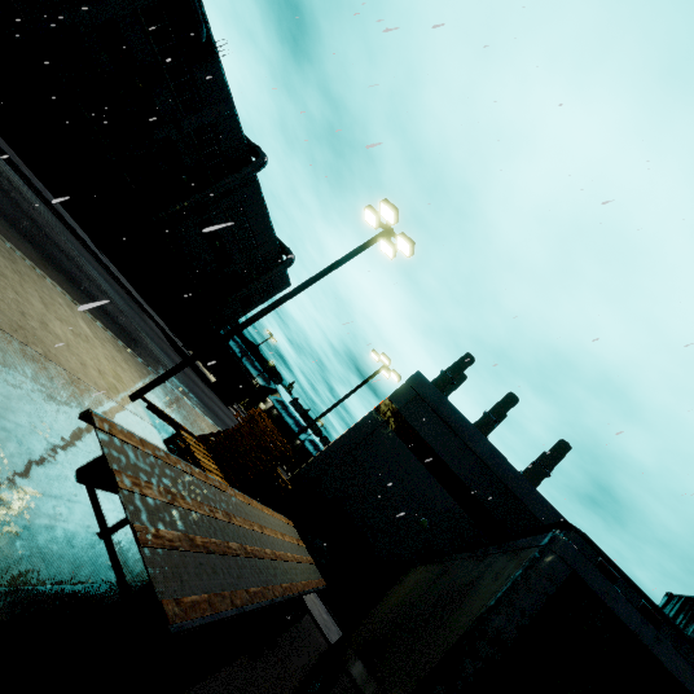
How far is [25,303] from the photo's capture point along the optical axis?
9.73m

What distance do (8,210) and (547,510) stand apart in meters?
26.0

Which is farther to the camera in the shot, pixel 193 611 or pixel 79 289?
pixel 79 289

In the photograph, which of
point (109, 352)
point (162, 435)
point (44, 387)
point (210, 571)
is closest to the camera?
point (210, 571)

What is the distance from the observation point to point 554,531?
279 centimetres

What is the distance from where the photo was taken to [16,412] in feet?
20.7

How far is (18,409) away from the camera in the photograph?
6411 mm

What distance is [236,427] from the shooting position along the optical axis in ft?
47.8

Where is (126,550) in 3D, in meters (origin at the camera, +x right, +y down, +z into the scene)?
(-3.22, 2.99, 6.44)

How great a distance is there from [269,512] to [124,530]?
402 centimetres

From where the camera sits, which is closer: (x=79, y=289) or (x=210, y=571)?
(x=210, y=571)

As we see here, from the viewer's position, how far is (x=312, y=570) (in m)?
11.4

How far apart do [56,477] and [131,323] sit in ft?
69.4

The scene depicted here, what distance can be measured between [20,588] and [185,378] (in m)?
28.4

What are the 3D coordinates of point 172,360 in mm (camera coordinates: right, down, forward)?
(-12687, 945, 31543)

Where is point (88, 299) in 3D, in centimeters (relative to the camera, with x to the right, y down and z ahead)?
(-1084, -204, 1825)

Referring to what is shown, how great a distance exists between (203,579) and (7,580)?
173 centimetres

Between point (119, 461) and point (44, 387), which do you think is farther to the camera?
point (44, 387)

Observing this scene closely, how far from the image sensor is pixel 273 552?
811cm

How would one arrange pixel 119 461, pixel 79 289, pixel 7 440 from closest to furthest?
pixel 119 461 → pixel 7 440 → pixel 79 289

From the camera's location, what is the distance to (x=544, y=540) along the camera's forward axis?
2.69 m

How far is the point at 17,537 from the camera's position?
4.63m

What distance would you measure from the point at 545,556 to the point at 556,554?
0.06m
